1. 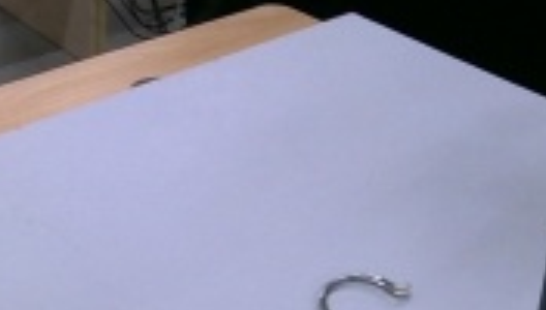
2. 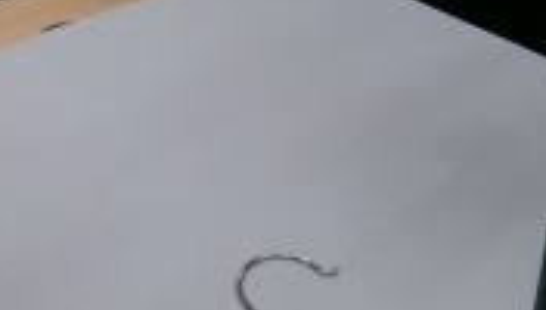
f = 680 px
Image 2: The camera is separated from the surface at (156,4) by 52.9 centimeters.
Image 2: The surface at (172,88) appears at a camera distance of 44.0 centimeters.
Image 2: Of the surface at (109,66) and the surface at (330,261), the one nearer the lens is the surface at (330,261).
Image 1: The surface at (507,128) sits 57.5 centimeters from the camera.
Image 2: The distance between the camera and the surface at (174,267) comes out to 31.9 centimeters.
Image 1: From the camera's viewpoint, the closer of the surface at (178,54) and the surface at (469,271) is the surface at (469,271).
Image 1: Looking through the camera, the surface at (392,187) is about 48.0 centimeters away.
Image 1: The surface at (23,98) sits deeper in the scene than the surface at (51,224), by 15.3 centimeters.
